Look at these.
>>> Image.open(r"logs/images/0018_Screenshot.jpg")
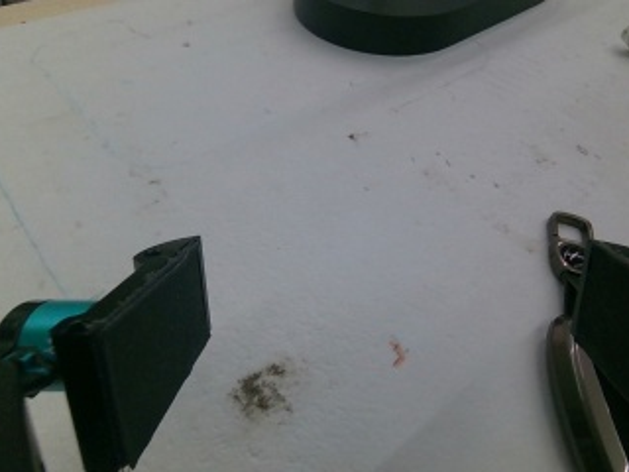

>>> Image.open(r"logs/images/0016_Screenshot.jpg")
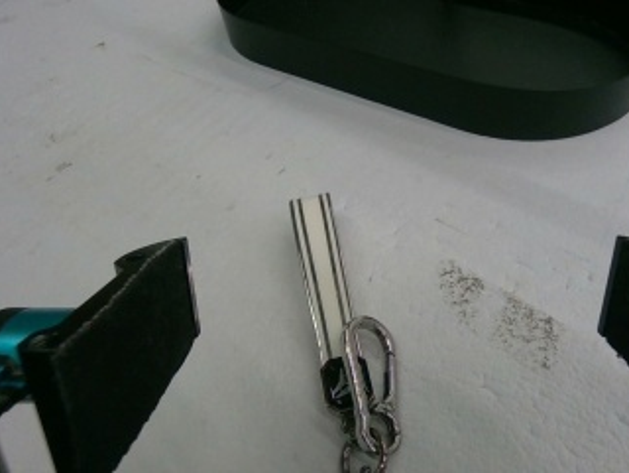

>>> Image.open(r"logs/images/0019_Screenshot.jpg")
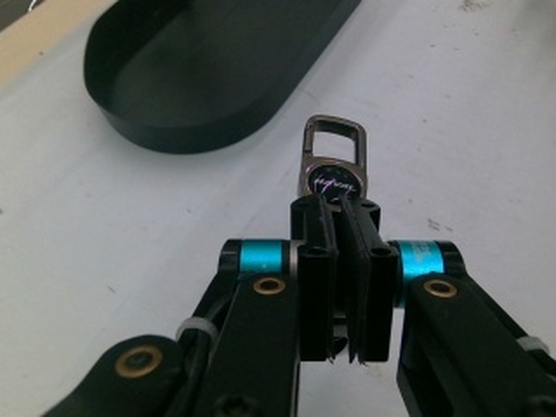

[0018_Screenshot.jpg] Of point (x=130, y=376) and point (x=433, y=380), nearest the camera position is point (x=130, y=376).
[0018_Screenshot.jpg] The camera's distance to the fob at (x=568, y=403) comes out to 14.6cm.
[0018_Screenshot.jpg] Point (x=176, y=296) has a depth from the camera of 8.7cm.
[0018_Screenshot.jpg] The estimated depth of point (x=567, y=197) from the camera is 22.8cm.
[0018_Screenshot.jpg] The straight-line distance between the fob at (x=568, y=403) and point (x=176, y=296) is 14.2cm.
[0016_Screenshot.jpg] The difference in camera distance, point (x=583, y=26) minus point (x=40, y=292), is 7.1cm.
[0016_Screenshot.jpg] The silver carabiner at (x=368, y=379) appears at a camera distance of 14.5cm.
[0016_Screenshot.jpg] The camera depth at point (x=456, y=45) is 27.1cm.
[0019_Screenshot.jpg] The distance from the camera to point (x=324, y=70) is 29.7cm.
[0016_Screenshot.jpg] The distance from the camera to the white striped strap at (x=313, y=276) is 17.1cm.
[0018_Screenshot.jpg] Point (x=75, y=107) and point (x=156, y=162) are 7.6cm apart.
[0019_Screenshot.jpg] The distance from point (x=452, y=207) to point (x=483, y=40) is 16.9cm.
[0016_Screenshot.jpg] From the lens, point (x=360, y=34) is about 29.6cm away.
